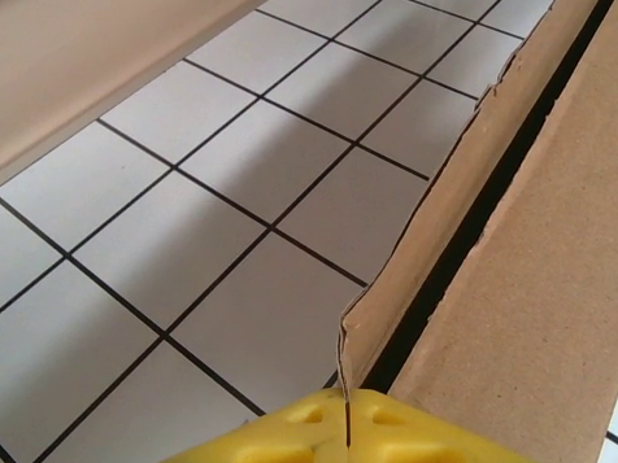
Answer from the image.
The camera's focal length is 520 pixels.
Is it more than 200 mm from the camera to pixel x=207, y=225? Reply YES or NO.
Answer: YES
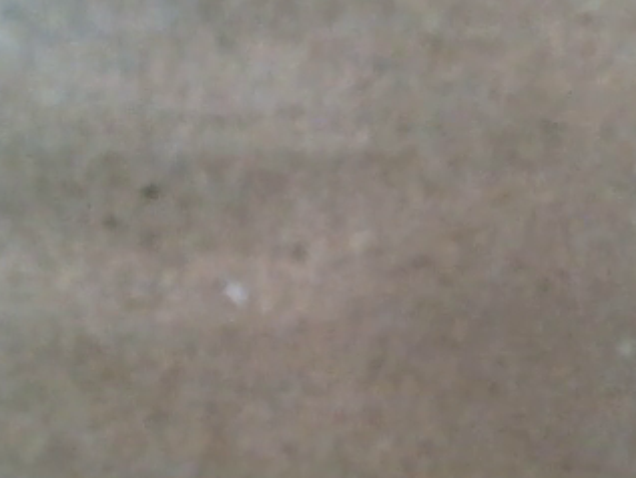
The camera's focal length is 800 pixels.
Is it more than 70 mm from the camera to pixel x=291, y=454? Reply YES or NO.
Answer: NO
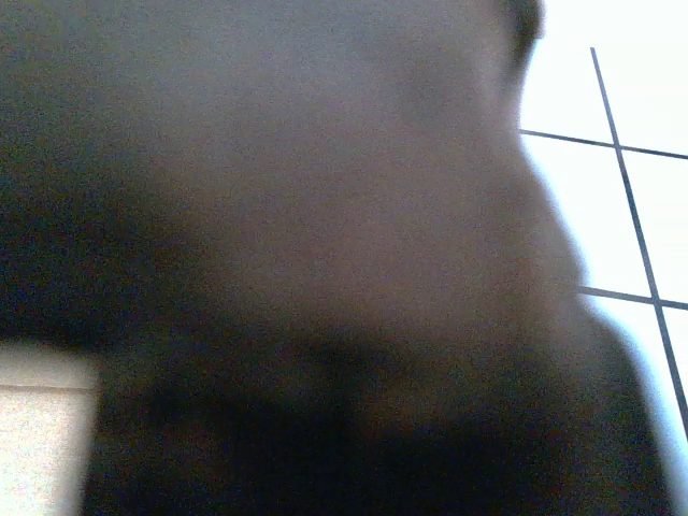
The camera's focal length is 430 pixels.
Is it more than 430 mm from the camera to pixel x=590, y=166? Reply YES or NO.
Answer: NO
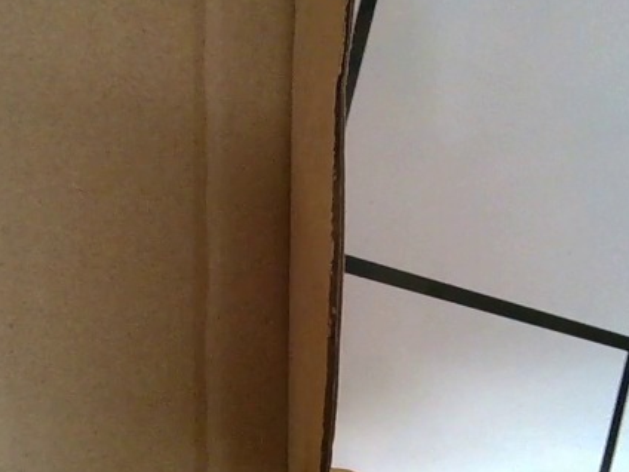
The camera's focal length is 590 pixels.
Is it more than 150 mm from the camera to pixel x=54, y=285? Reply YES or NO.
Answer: NO
